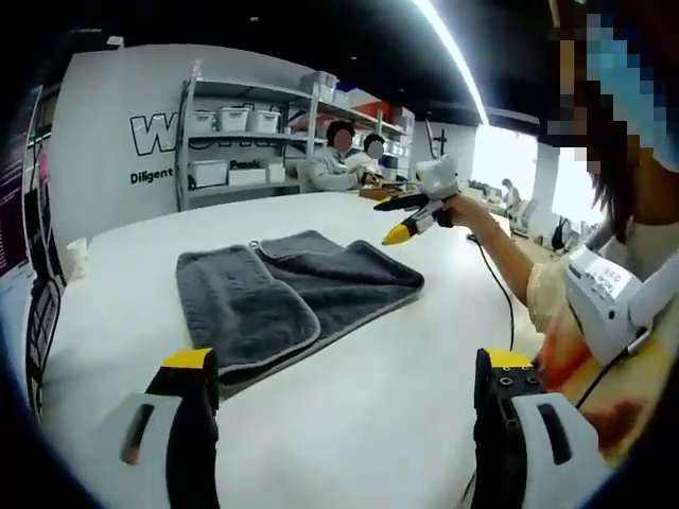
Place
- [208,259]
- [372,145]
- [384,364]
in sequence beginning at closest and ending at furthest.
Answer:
[384,364] → [208,259] → [372,145]

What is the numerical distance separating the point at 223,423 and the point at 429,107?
243.31 inches

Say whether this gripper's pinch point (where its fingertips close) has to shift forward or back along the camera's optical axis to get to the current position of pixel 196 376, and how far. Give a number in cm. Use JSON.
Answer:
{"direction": "back", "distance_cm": 5.5}

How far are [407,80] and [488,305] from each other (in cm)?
446.1

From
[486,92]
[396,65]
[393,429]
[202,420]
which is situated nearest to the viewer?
[202,420]

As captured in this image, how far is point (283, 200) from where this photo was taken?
1128 millimetres

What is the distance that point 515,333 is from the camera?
28.1cm

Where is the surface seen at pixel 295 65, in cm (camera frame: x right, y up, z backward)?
(-73.3, 284.6, -244.2)

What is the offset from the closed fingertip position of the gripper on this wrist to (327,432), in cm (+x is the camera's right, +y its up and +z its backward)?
(-1.2, -11.0, -3.0)

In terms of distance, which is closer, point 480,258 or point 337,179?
point 480,258

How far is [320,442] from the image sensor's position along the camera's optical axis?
5.65 inches

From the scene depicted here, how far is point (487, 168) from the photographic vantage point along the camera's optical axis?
473.2 cm

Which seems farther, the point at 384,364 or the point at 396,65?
the point at 396,65

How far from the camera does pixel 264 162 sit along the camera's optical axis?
8.714 ft

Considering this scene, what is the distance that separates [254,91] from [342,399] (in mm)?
2820

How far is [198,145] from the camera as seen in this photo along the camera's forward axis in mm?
1985

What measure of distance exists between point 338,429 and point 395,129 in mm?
4730

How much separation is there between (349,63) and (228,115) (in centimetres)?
232.5

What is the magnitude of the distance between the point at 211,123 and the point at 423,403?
98.74 inches

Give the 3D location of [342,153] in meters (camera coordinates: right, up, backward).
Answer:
(-0.016, 0.887, -1.847)

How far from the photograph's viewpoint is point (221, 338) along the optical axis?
22.0 centimetres

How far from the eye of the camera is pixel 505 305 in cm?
35.9

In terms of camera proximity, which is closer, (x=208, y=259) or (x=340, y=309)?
(x=340, y=309)

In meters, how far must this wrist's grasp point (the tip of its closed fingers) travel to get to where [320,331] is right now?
0.16

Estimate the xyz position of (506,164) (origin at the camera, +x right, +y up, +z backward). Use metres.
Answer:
(4.220, 2.302, -4.360)

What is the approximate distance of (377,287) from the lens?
38.3cm

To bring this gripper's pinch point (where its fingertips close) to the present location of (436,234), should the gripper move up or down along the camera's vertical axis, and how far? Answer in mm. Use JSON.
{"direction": "up", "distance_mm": 119}
